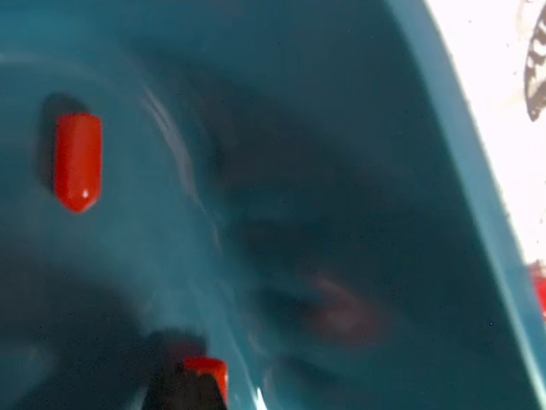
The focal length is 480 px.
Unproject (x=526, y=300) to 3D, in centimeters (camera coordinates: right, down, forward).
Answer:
(3.0, 1.0, 6.9)

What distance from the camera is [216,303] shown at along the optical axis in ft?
0.369

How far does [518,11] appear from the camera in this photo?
175 millimetres

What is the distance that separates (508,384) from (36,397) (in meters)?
0.083

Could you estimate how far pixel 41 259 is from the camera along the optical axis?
0.094 meters

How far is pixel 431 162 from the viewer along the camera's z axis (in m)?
0.064

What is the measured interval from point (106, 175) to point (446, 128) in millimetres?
68

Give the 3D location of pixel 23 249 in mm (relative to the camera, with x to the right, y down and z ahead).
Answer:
(-51, 8, 92)

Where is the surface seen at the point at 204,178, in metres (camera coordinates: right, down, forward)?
(-0.016, -0.006, 0.106)

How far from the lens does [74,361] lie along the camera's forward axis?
0.100 meters

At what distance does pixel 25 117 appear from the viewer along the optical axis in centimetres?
8.9

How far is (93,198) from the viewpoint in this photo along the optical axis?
0.095 meters

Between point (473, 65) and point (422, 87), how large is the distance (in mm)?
118

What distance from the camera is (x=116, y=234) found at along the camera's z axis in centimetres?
10.1

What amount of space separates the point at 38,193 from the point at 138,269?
2.7 cm

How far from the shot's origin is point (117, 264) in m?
0.102

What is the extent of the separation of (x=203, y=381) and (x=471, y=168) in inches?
2.38
